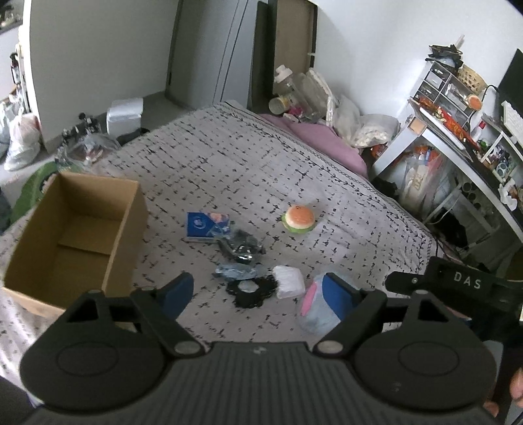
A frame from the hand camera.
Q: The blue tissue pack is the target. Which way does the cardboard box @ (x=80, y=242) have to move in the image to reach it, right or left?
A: Right.
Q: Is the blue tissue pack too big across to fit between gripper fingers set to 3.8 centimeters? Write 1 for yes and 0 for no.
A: 1
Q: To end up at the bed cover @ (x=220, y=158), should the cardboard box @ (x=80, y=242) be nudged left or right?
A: Right.
